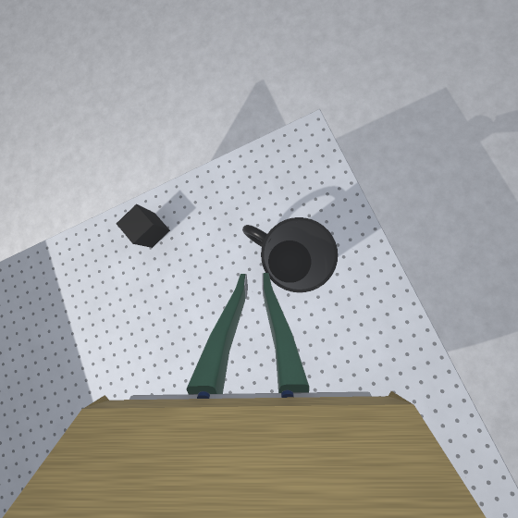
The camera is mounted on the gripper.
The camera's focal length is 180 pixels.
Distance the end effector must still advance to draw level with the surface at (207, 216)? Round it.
16 cm
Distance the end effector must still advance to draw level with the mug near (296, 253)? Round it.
11 cm
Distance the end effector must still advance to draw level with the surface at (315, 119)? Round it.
23 cm
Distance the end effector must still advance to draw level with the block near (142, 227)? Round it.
11 cm
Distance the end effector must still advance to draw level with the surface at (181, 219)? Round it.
16 cm
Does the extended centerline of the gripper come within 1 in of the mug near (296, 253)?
nope
